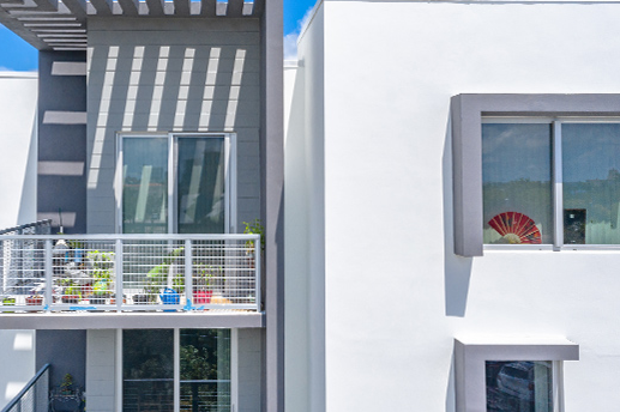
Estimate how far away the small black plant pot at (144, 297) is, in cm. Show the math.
Edges: (131, 299), (157, 297)
Real size ≈ 33.2 cm
Size in the image = √((157 - 131)² + (299 - 297)²) = 26 px
Focal length ≈ 490 px
Depth = focal length · real size / size in the image = 490 · 33.2 / 26 = 625.7 cm
